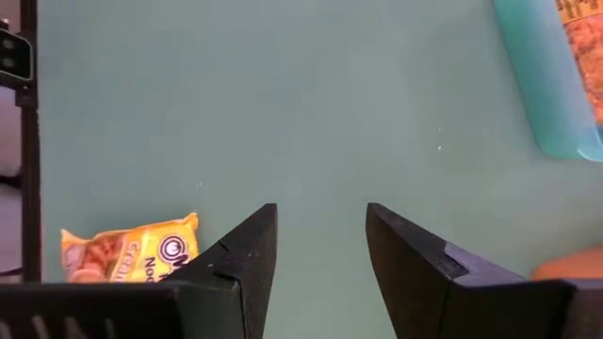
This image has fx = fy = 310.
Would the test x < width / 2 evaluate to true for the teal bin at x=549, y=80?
no
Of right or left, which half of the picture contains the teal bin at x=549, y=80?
right
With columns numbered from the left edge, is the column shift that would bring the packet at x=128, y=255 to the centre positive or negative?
positive
